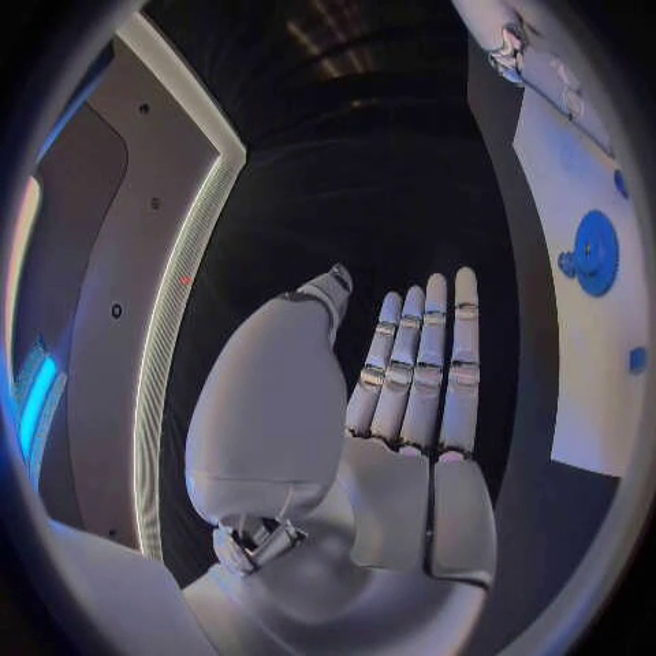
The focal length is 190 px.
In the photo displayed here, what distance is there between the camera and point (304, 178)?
845 millimetres

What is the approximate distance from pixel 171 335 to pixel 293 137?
1.34 meters

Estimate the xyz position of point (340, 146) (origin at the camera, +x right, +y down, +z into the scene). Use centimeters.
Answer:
(5.5, -78.0, 82.4)

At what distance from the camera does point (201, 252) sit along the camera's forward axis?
101.9 cm

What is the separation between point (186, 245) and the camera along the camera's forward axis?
3.117 ft

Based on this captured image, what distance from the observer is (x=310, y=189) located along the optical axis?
0.80 meters

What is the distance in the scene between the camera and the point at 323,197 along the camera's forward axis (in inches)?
29.61

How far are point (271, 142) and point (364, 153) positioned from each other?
2.982 feet

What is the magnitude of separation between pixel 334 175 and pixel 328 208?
0.608 ft

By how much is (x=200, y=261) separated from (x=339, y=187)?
95.2 centimetres

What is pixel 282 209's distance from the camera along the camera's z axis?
2.720ft

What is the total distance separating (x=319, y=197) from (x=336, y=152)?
29.2cm

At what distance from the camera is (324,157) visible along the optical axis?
842 mm

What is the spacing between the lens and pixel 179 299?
927mm

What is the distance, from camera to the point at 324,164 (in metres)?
0.82

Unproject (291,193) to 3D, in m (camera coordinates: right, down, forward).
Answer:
(-0.199, -0.546, 0.843)

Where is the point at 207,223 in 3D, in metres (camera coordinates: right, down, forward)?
(-0.852, -0.572, 1.036)

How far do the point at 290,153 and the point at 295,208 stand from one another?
501 mm
